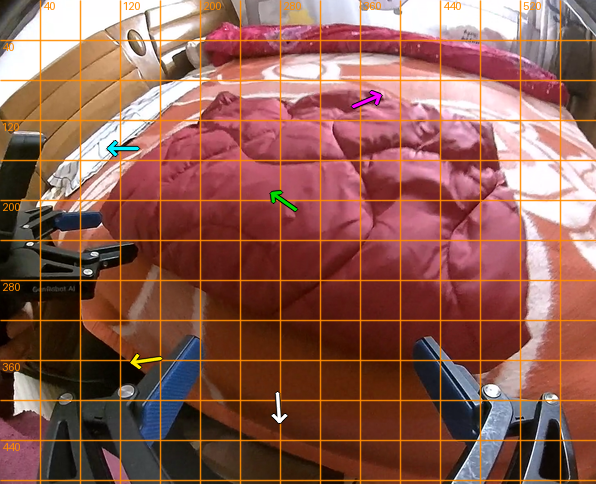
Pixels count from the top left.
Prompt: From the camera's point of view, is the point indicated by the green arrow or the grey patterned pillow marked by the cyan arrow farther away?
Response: the grey patterned pillow marked by the cyan arrow

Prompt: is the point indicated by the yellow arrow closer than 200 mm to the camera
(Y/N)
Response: N

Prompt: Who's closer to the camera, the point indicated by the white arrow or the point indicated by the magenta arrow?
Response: the point indicated by the white arrow

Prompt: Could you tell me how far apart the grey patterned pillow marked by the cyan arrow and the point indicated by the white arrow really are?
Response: roughly 883 mm

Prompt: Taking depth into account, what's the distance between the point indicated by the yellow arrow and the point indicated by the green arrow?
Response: roughly 298 mm

